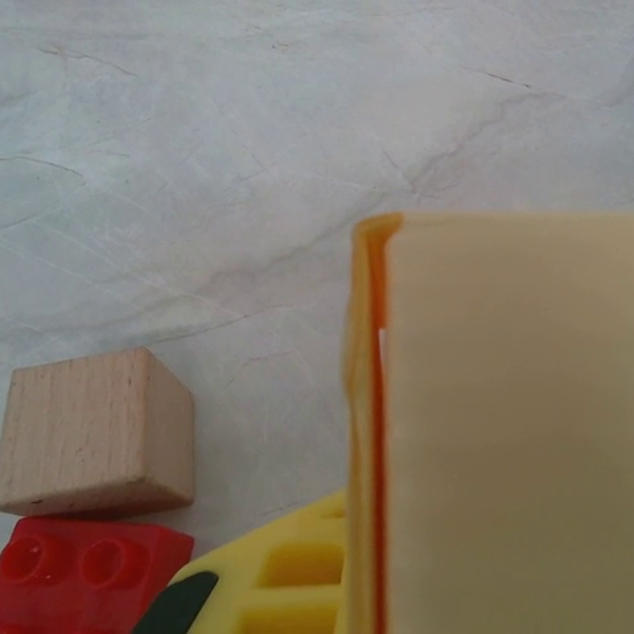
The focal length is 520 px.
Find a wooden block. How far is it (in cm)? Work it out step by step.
Location: (98, 428)
Edge pixels: (91, 357), (91, 514)
Size in pixels = 514 - 357 = 157 px
Physical size ~ 3.4 cm
Depth = focal length * physical size / size in pixels = 520 * 3.4 / 157 = 11.3 cm
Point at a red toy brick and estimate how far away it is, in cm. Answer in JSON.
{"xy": [71, 577], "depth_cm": 10.0}
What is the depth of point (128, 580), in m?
0.100
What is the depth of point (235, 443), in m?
0.134
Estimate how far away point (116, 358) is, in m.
0.113
